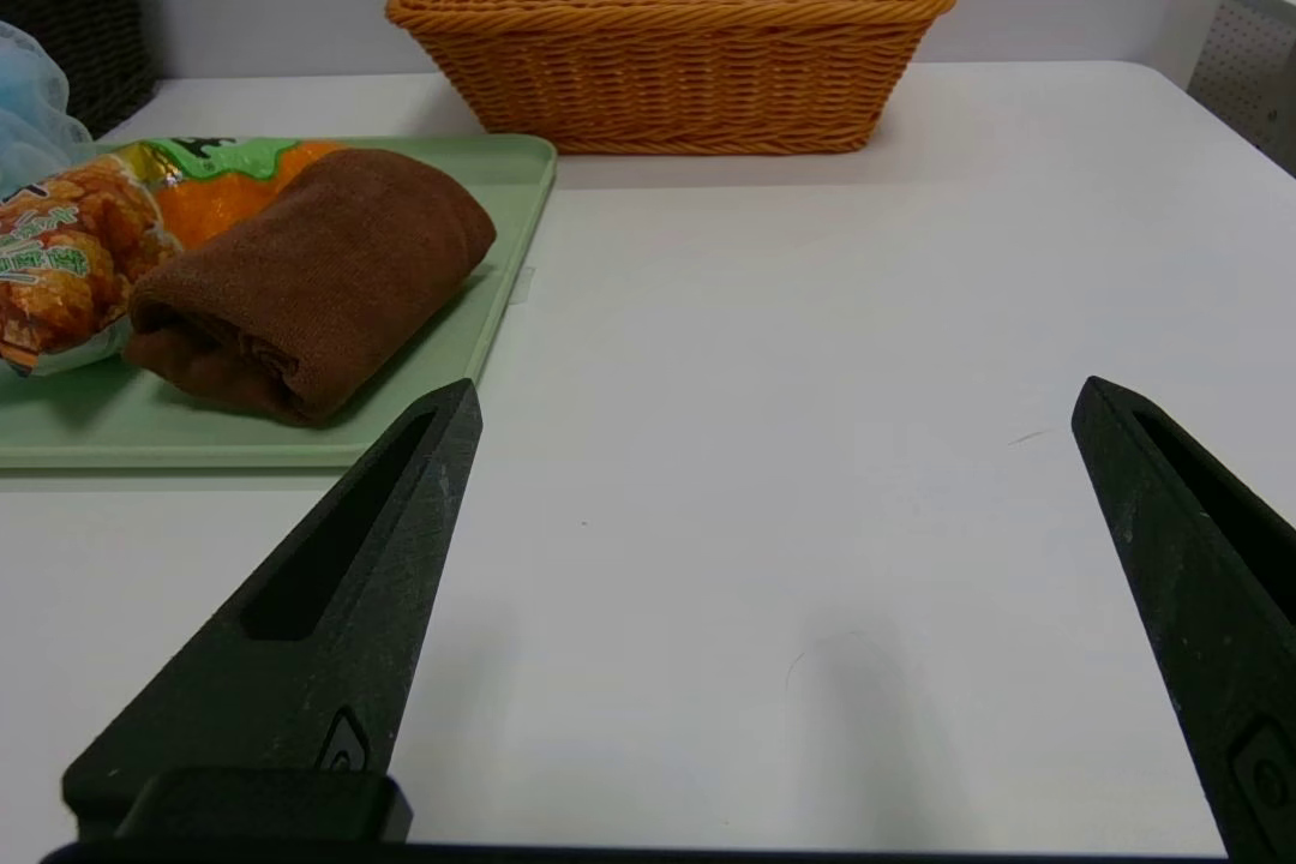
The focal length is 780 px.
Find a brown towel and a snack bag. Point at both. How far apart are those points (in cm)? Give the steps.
Brown towel: at (276, 313), depth ≈ 24.5 cm
Snack bag: at (42, 262), depth ≈ 26.0 cm
Offset in the image plane ≈ 9.0 cm
Depth offset = 26.0 − 24.5 = 1.5 cm
Distance = √(offset in the image plane² + depth offset²) = √(9.0² + 1.5²) = 9.1 cm
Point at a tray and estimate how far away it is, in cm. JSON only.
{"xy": [90, 418], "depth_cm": 28.8}
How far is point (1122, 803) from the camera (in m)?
0.180
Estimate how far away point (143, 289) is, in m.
0.249
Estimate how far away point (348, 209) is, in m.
0.278
